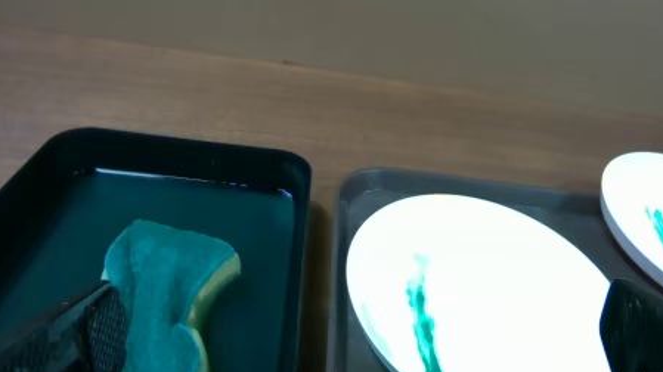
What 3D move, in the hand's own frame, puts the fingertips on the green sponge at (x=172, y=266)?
Left by 11 cm, down by 11 cm, forward by 14 cm

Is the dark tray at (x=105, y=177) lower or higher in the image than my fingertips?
Higher

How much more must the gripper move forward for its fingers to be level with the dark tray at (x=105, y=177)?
Roughly 24 cm

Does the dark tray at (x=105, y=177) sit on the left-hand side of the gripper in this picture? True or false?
True

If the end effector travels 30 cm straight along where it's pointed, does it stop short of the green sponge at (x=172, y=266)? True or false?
False

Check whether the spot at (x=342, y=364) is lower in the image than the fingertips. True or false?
True

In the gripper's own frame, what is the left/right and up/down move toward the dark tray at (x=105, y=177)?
Left by 20 cm, down by 11 cm

